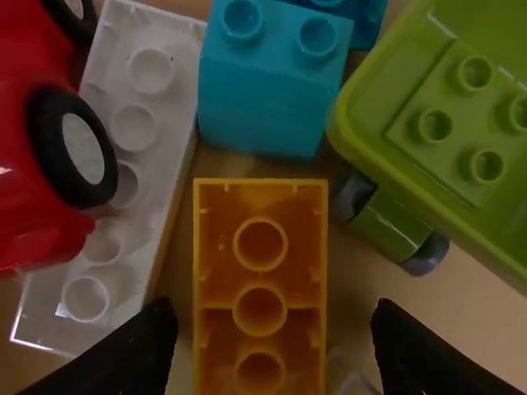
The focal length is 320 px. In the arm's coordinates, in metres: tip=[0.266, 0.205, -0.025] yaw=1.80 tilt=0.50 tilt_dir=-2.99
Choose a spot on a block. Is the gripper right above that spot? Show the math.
Block: at (260, 230)
Going straight down, the gripper lands at: (272, 317)
Gap right in the picture ~ -0.003 m
Gap up in the picture ~ 0.027 m
Picture right, in the arm's axes = (cos(yaw), sin(yaw)) = (cos(1.80), sin(1.80)) = (-0.227, 0.974)
Picture up, in the arm's axes = (-sin(yaw), cos(yaw)) = (-0.974, -0.227)
Move = gap right * picture right + gap up * picture up = -0.003 * (-0.227, 0.974) + 0.027 * (-0.974, -0.227) = (-0.026, -0.009) m
New position = tip + move = (0.266, 0.205) + (-0.026, -0.009) = (0.240, 0.196) m
Length of the move = sqrt((-0.026)**2 + (-0.009)**2) = 0.028 m
Lined up (within 0.02 m)? 0.028 >= 0.02, so no
